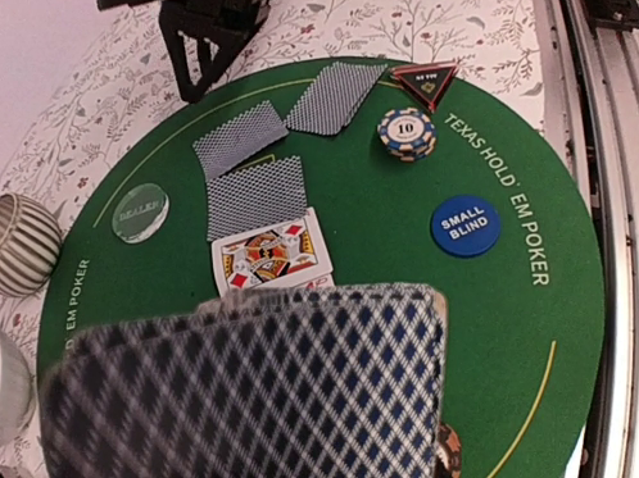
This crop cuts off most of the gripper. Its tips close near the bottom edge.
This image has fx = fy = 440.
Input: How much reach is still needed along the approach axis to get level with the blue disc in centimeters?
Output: 20.6 centimetres
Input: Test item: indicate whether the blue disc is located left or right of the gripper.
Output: right
